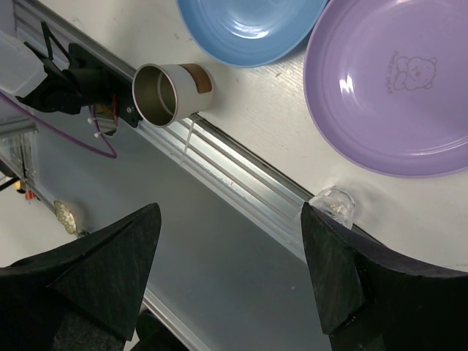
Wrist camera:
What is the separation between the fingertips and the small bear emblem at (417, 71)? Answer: Around 0.239 metres.
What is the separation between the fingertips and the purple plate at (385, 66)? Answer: Around 0.234 metres.
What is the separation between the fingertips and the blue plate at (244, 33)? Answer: Around 0.271 metres.
